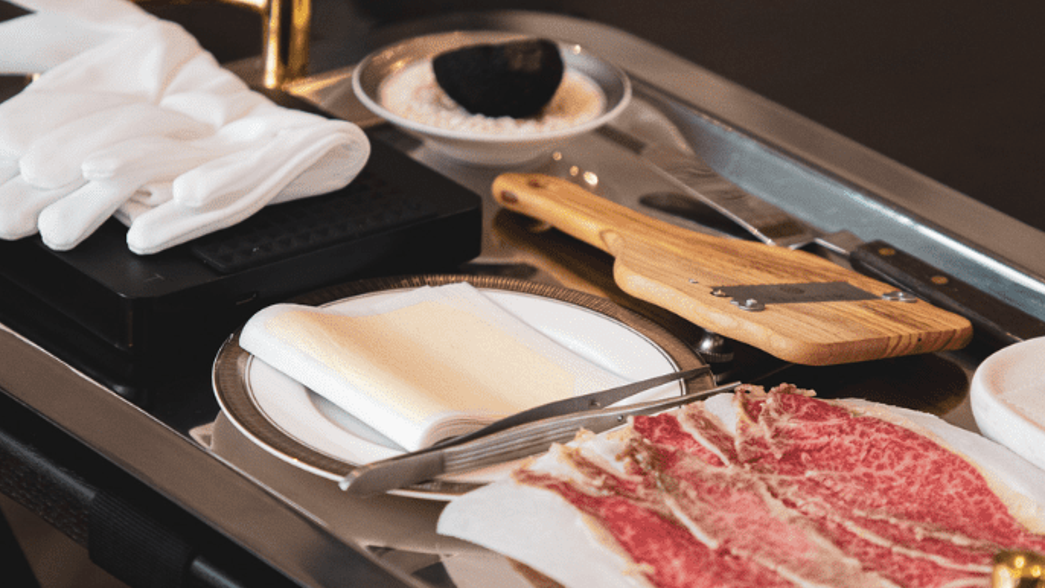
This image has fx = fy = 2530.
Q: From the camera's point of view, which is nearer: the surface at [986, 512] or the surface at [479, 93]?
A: The surface at [986, 512], it seems.
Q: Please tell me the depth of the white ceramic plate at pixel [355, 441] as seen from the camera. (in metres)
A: Depth: 0.845 meters.
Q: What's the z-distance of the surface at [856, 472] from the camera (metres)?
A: That's 0.839 meters.
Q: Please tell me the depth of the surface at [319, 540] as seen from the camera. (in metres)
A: 0.794 meters, roughly.
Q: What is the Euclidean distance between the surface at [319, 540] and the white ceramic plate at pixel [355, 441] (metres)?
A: 0.059 meters
